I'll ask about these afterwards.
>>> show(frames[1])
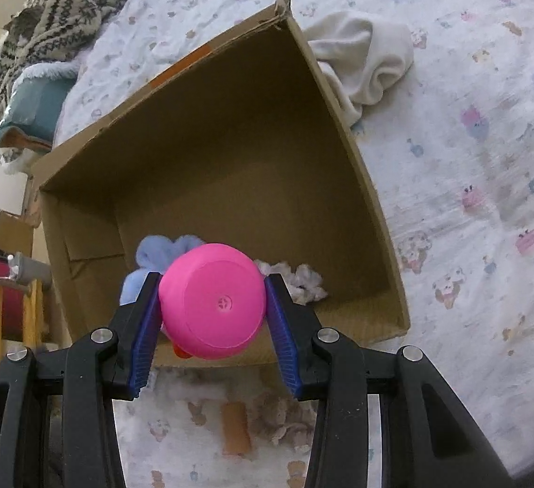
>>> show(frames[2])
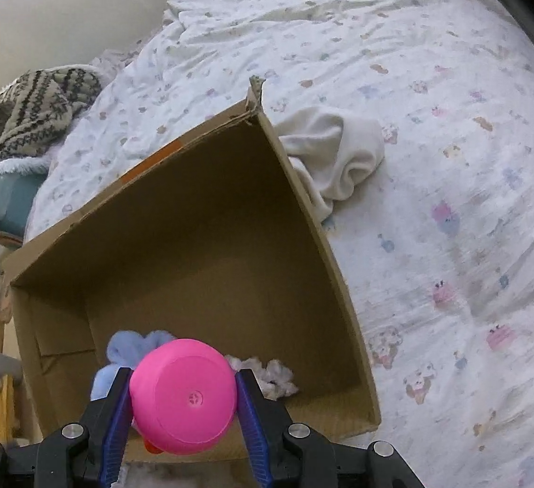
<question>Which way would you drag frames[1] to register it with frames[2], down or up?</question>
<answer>down</answer>
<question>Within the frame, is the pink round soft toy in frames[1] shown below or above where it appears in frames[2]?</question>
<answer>above</answer>
